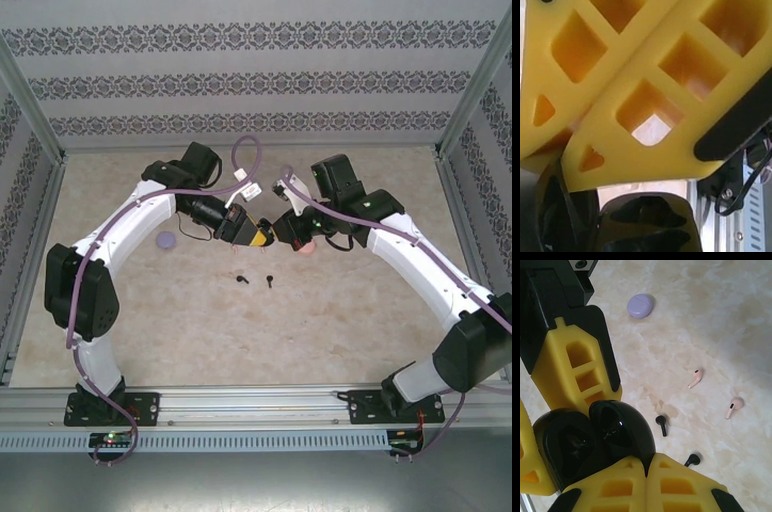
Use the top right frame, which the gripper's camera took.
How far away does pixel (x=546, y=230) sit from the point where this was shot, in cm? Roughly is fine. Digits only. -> 7
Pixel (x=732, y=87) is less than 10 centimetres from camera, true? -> Yes.
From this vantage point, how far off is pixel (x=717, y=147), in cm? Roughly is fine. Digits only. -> 7
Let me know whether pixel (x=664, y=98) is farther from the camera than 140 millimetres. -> No.
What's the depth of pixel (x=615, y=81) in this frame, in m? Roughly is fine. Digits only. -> 0.08
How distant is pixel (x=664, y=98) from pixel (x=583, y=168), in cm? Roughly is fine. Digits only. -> 2
